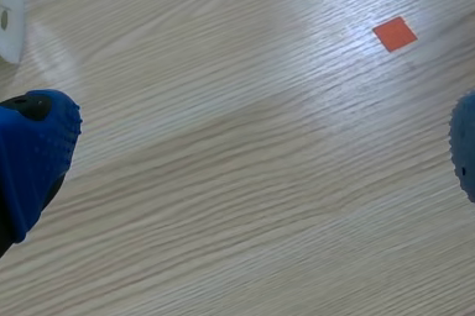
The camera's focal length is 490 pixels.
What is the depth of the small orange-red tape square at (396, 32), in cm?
31.0
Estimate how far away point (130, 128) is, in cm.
31.8
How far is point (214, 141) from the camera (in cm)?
30.4
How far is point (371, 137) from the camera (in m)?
0.287
